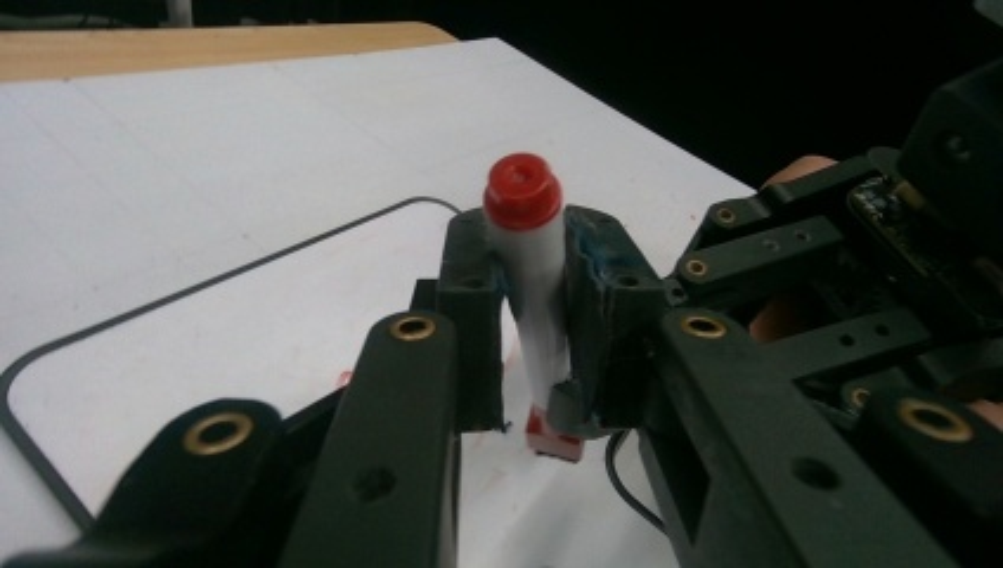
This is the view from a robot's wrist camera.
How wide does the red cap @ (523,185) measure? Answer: It's about 0.012 metres across.
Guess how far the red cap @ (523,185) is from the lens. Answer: The depth is 0.085 metres.
